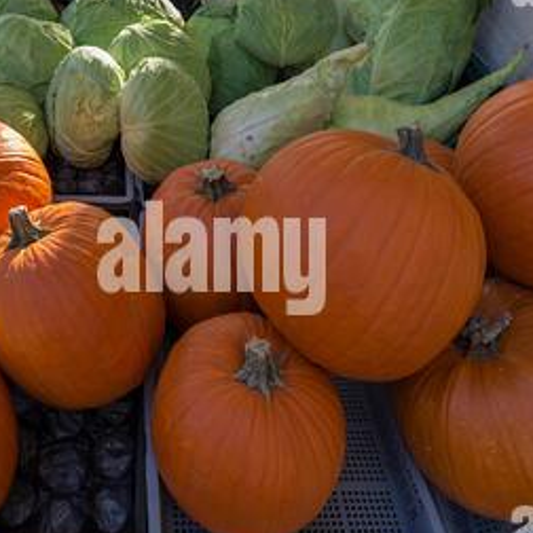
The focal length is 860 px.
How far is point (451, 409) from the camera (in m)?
1.14
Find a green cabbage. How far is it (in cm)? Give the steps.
Location: (282, 111)
Opposite edges: (212, 155), (366, 53)
Size in pixels = √((366 - 212)² + (155 - 53)²) = 185 px
Actual size ≈ 31.3 cm
Depth = focal length · actual size / size in pixels = 860 · 31.3 / 185 = 145.5 cm
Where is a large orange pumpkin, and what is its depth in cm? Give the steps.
Location: (373, 252)
Opposite edges: (333, 132), (415, 371)
Size in pixels = √((415 - 333)² + (371 - 132)²) = 253 px
Actual size ≈ 31.2 cm
Depth = focal length · actual size / size in pixels = 860 · 31.2 / 253 = 106.1 cm
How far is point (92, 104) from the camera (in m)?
1.51
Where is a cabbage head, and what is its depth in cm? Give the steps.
Location: (161, 119)
Opposite edges: (161, 58), (161, 180)
Size in pixels = 180 - 58 = 122 px
Actual size ≈ 21.2 cm
Depth = focal length · actual size / size in pixels = 860 · 21.2 / 122 = 149.4 cm
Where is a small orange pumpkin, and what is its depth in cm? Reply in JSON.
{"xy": [525, 411], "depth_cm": 110.9}
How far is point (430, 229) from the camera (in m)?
1.04
